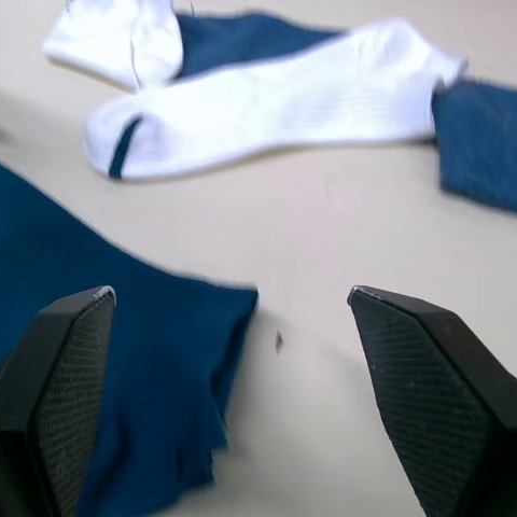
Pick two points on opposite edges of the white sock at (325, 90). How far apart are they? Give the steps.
Actual size ~ 21.8 cm
Opposite edges: (86, 127), (462, 70)
Size in the image = sqrt((462 - 86)**2 + (127 - 70)**2) = 380 px
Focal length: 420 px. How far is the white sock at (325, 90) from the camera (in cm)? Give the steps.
Depth = focal length * actual size / size in the image = 420 * 21.8 / 380 = 24.1 cm
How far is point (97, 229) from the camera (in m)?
0.213
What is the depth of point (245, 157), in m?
0.229
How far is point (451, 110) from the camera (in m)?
0.216
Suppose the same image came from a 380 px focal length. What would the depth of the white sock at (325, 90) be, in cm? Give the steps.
Depth = focal length * actual size / size in the image = 380 * 21.8 / 380 = 21.8 cm
